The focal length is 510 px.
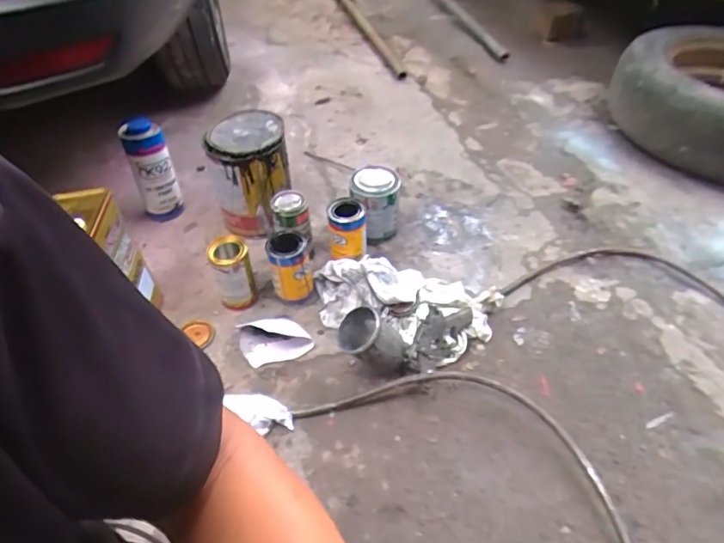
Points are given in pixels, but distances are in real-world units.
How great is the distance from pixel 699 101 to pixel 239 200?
1.03 metres

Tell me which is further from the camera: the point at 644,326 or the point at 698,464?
the point at 644,326

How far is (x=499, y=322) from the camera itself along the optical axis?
0.92 metres

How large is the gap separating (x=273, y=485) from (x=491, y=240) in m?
0.85

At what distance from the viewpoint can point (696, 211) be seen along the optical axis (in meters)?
1.12

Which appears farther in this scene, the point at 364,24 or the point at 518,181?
the point at 364,24

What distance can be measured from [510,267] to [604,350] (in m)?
0.23

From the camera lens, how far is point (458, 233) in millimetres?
1077

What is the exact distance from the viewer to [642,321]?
912 millimetres

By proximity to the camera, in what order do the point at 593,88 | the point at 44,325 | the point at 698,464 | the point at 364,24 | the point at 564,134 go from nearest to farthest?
the point at 44,325 < the point at 698,464 < the point at 564,134 < the point at 593,88 < the point at 364,24

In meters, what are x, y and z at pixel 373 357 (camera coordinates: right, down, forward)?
(0.018, 0.135, 0.797)

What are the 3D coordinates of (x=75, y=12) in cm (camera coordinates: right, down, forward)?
(-47.5, -43.0, 84.2)

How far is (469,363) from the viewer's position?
2.831 ft

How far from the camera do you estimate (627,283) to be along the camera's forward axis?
972 mm

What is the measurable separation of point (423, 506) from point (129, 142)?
0.86 m

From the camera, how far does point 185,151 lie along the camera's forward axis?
1277 millimetres

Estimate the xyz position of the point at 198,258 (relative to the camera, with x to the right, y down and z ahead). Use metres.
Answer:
(-0.344, -0.028, 1.067)

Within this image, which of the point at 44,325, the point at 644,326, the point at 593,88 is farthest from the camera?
the point at 593,88

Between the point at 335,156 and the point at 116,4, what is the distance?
56.6cm

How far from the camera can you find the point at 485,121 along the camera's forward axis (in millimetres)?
1434

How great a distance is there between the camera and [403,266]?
100.0cm

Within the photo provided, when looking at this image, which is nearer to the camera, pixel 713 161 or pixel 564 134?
pixel 713 161

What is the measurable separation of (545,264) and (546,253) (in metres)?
0.03
